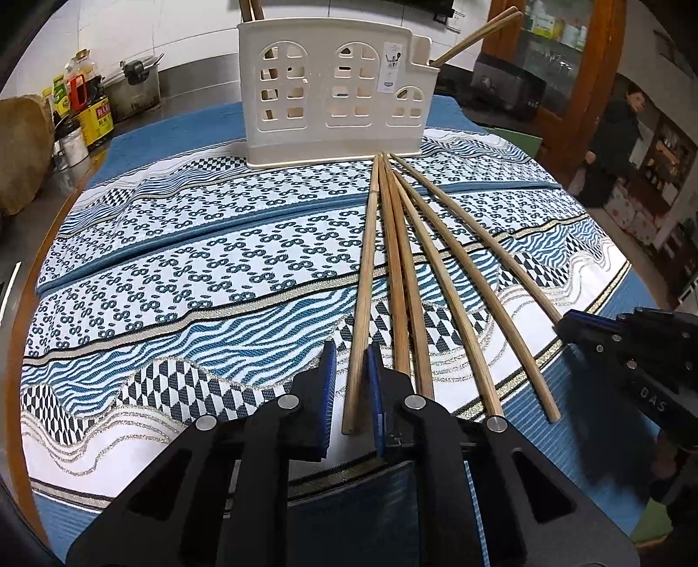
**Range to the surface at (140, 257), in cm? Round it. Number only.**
15

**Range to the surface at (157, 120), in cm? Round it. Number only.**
43

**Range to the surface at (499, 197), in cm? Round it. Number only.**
24

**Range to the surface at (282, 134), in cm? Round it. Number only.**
21

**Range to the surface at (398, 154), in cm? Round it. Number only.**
26

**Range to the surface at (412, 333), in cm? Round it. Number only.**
14

